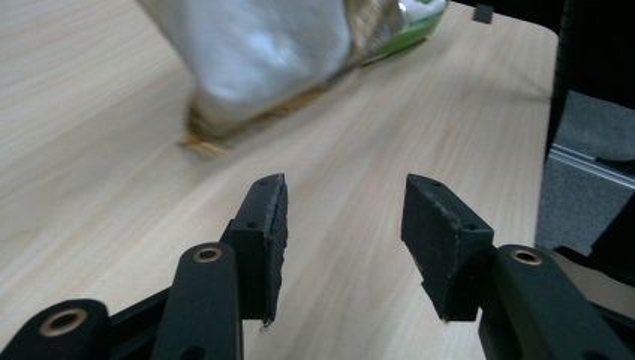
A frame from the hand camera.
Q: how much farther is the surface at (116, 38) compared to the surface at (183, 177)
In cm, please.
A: 9.3
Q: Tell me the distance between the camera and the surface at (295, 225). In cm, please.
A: 18.2
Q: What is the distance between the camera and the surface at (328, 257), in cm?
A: 17.1
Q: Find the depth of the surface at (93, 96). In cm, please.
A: 23.9
